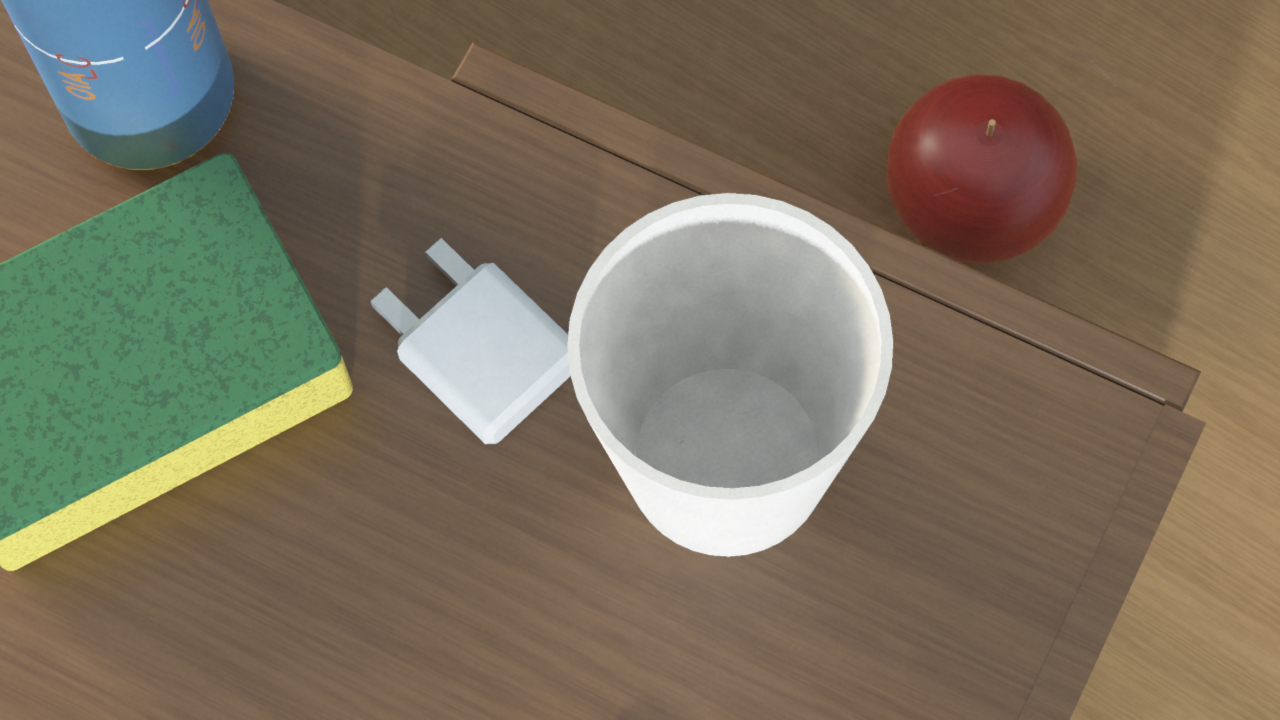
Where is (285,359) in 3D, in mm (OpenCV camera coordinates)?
(-100, 0, 793)

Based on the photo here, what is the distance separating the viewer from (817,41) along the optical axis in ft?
3.754

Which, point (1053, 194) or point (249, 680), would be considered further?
point (1053, 194)

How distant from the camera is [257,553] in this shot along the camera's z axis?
2.655ft

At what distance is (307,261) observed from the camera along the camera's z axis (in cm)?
83.9

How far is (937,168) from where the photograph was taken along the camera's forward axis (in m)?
1.058

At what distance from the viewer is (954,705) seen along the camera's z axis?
79.0 cm

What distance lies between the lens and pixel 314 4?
1.155 meters

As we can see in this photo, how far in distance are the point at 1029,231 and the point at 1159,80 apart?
11.2 centimetres

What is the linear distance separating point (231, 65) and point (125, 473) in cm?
13.9

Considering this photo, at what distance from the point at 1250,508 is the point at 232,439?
0.443 meters

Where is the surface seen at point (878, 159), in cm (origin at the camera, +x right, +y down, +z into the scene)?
(9.5, -8.0, 112.7)

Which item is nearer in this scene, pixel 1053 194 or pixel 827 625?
pixel 827 625

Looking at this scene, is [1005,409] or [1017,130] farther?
[1017,130]

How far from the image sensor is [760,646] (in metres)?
0.797

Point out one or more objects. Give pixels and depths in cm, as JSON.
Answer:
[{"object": "charger", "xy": [480, 346], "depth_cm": 81.3}]

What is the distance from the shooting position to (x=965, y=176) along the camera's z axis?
1.054m

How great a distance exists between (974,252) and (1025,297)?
24.4 centimetres
